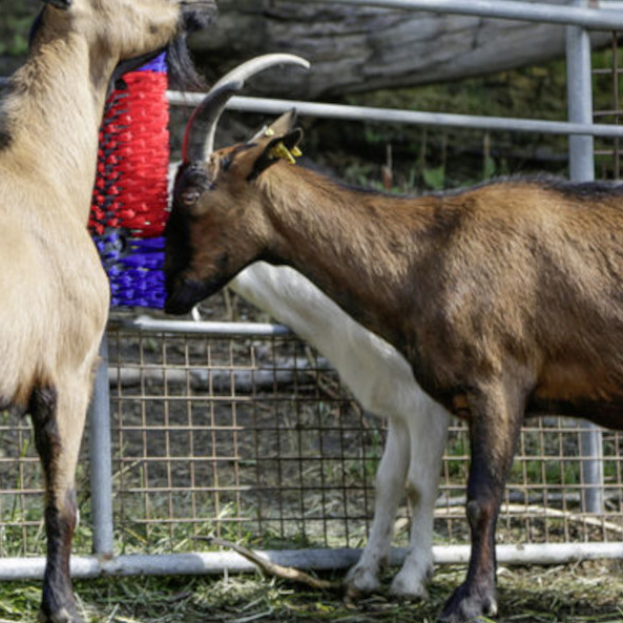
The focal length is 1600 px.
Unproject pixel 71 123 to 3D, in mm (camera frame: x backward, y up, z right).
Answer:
(-5470, 645, -821)

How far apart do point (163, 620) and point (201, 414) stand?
3.36m

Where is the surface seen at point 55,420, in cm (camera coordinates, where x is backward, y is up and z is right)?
(-508, -35, -82)

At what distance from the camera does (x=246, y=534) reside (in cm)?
695

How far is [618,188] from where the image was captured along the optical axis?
6197mm

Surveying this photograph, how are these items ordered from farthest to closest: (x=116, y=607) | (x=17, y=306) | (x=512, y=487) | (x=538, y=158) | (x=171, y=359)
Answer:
(x=538, y=158) → (x=171, y=359) → (x=512, y=487) → (x=116, y=607) → (x=17, y=306)

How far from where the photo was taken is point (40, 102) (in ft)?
17.9

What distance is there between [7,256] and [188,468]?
3.09 metres

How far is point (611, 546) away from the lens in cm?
692

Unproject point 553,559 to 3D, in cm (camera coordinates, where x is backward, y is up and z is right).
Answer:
(-681, -104, 102)

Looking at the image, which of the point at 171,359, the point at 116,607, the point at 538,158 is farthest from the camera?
the point at 538,158

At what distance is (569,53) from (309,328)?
1784 mm

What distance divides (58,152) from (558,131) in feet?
7.81

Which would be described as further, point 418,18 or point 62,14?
point 418,18

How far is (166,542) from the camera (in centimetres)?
665

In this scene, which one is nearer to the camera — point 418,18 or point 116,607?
point 116,607

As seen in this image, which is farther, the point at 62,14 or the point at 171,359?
the point at 171,359

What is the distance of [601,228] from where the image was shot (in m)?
6.05

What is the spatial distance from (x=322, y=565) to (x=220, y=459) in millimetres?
598

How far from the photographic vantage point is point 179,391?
9.51 meters

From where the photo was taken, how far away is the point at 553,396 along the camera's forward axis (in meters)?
6.02

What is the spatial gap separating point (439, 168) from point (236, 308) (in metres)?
2.34

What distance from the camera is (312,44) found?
10.3 m
